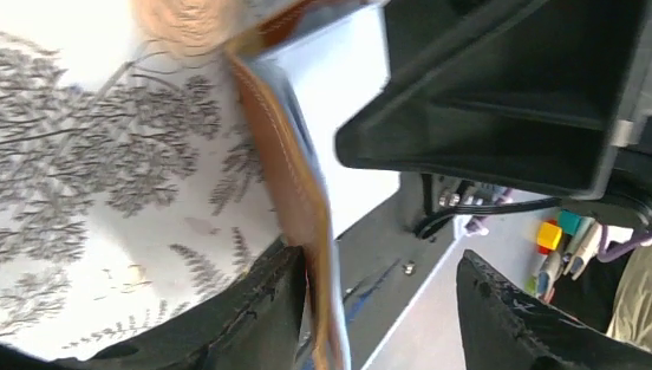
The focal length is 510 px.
Operator: How much distance separates the camera from point [105, 193]? Answer in inches.
Robot: 6.1
Operator: the depth at point [241, 86]? Answer in inches.
Robot: 7.1
Operator: Give me the depth of point [167, 290]. Answer in inches.
Robot: 7.3
